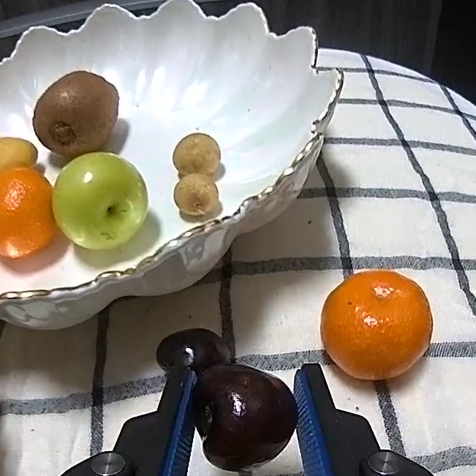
Quick one: depth of the dark plum?
[a] 0.212 meters
[b] 0.103 meters
b

Quick one: depth of the loose mandarin?
[a] 0.163 meters
[b] 0.230 meters
[c] 0.115 meters
a

Would you mind estimating how wide the loose mandarin is?
[a] 0.021 meters
[b] 0.045 meters
b

